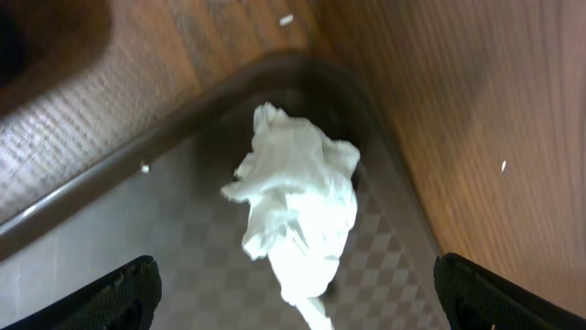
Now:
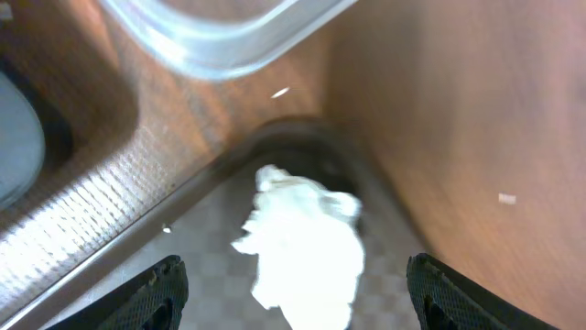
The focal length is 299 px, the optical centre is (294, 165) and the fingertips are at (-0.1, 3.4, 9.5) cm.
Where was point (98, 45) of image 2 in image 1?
out of view
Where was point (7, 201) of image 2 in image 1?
out of view
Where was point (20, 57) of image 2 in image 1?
out of view
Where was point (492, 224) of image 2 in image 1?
[488, 191]
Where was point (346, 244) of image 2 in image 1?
[342, 201]
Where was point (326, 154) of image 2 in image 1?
[332, 98]
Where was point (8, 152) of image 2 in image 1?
out of view
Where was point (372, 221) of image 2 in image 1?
[369, 175]
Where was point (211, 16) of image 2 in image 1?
out of view
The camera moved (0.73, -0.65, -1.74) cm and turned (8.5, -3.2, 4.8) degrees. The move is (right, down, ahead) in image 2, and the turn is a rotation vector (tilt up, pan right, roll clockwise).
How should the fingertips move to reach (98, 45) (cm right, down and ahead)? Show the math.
Same point in image 1: out of view, so can't triangulate
Depth by eye ≈ 13.6 cm
Right of the camera ≈ -9.1 cm
Down from the camera ≈ -5.5 cm
Offset = (right, down, depth) - fingertips = (-9.1, -5.5, 13.6) - (-0.1, 3.4, 9.5) = (-9.0, -8.9, 4.1) cm
Would the fingertips close on that exact spot? no
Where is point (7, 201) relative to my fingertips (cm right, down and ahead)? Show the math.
Same point in image 1: out of view, so can't triangulate
Depth by eye ≈ 9.4 cm
Right of the camera = (x - centre x) × depth / focal length = (7 - 294) × 9.4 / 299 = -9.0 cm
Down from the camera = (y - centre y) × depth / focal length = (201 - 165) × 9.4 / 299 = 1.1 cm
Offset = (right, down, depth) - fingertips = (-9.0, 1.1, 9.4) - (-0.1, 3.4, 9.5) = (-8.9, -2.3, -0.1) cm
Would the fingertips close on that exact spot? no
